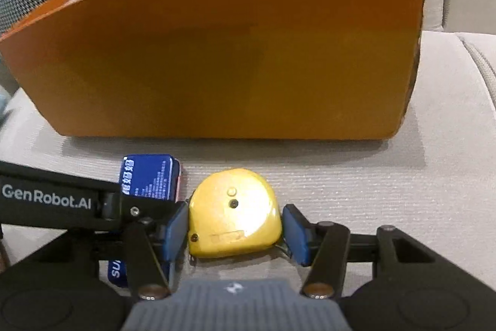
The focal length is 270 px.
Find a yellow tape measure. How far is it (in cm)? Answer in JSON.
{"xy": [234, 216], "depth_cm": 13.4}
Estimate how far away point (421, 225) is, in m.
0.126
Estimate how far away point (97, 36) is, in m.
0.134
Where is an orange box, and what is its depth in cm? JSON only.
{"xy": [222, 57], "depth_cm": 13.7}
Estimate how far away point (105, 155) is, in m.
0.223
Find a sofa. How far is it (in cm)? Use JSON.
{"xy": [373, 190], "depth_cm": 14.8}
